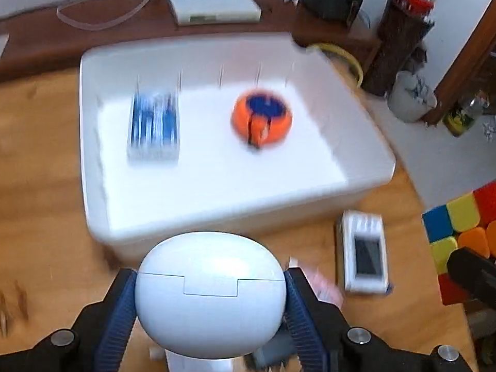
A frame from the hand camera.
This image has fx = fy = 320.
I need the width of the orange tape measure at [261, 117].
A. 10.7 cm
B. 15.7 cm
C. 7.3 cm
Answer: C
As seen in the photo, which lies farther from the camera: the round wooden table at [11, 263] or the blue packet at [154, 123]?
A. the blue packet
B. the round wooden table
Answer: A
Does a 4 cm opening suffice to grasp the blue packet at [154, 123] across its width?
A. No
B. Yes
Answer: A
Who's farther from the camera here, the white oval earbud case at [210, 294] or the white divided bin at [310, 170]?
A. the white oval earbud case
B. the white divided bin
Answer: B
